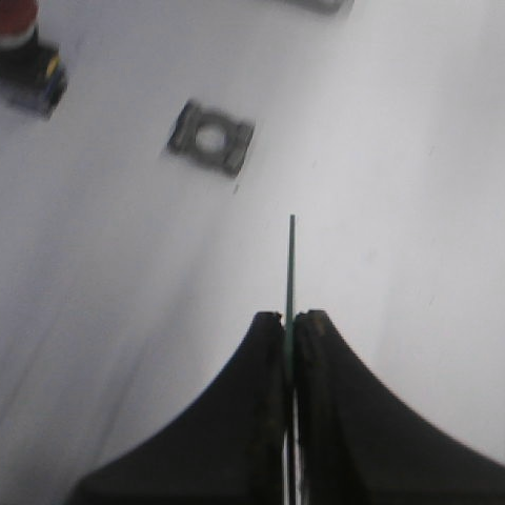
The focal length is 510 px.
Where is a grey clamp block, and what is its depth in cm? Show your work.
Position in the image: (227, 157)
Endpoints: (177, 124), (246, 151)
Size in pixels = √((246 − 177)² + (151 − 124)²) = 74 px
Actual size ≈ 5.3 cm
Distance from the camera = focal length × actual size ÷ size in pixels = 510 × 5.3 ÷ 74 = 36.5 cm
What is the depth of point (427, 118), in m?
0.41
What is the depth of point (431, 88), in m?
0.43
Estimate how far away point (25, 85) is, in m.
0.34
